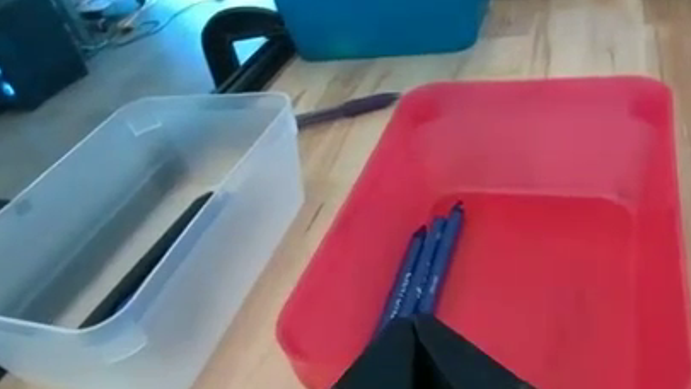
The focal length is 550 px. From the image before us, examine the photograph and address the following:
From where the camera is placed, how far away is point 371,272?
0.834 feet

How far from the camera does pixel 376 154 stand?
0.845 ft

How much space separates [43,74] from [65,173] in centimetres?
321.3

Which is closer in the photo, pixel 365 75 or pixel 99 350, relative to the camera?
pixel 99 350

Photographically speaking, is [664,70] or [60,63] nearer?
[664,70]

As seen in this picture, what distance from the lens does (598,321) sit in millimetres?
237

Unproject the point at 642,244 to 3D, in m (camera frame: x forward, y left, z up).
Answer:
(0.258, -0.141, -0.024)

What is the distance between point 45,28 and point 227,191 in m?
3.345

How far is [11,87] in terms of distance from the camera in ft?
9.773

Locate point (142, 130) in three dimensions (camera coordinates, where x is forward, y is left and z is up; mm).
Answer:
(379, 136, 42)

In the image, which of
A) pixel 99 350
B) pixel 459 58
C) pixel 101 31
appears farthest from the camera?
pixel 101 31

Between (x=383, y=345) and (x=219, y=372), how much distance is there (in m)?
0.194

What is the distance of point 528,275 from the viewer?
0.877ft

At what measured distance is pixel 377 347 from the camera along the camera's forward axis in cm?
8.8

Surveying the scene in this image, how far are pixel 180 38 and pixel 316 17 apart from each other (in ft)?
10.493

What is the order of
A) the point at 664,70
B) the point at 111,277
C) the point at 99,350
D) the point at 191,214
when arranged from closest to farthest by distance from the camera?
the point at 99,350 → the point at 111,277 → the point at 191,214 → the point at 664,70

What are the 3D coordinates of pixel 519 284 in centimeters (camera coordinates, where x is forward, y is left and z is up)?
(26.4, -8.5, -4.4)

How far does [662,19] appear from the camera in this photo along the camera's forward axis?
45.8 centimetres

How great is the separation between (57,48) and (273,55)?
310.2cm

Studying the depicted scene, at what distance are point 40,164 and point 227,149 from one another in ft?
8.121

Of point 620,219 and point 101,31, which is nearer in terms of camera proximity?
point 620,219

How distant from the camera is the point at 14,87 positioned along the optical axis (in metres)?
2.983

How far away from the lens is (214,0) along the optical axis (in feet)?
12.269
